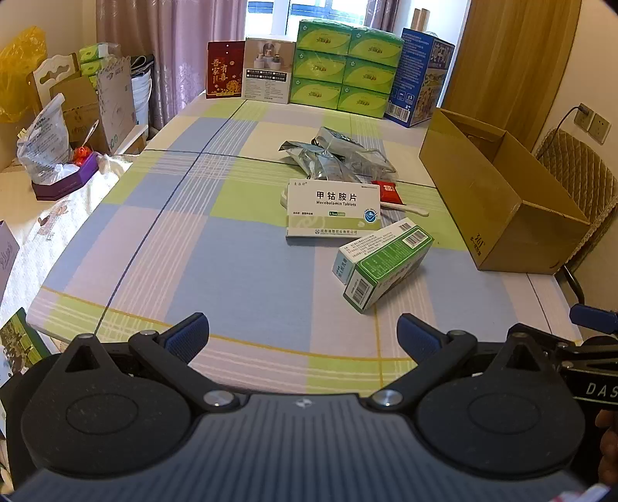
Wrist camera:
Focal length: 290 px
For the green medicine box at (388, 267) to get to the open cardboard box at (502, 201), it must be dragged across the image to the right.
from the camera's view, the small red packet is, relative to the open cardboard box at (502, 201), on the left.
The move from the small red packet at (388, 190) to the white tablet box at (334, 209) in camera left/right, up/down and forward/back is 9.8 centimeters to the left, 4.3 centimeters down and 9.0 centimeters back.
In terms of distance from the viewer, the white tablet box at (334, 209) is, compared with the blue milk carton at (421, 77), closer.
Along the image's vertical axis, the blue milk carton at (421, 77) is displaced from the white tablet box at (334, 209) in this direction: up.
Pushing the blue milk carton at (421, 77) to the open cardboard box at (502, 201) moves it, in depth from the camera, closer
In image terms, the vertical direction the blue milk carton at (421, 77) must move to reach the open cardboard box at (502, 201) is down.
